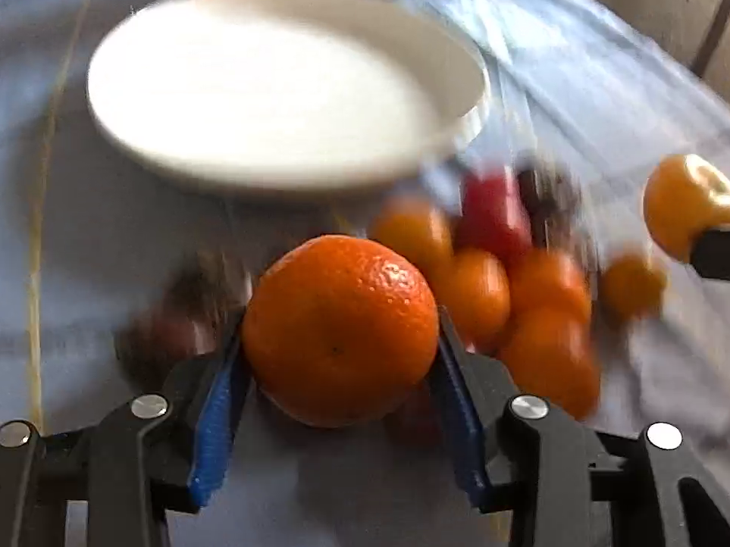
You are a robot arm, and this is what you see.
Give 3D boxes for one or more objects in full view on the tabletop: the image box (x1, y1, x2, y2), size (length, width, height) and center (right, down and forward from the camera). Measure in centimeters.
red fruit: [456, 167, 532, 266]; [5.9, 3.3, 3.3]; [5.8, -2.4, 21.6] cm

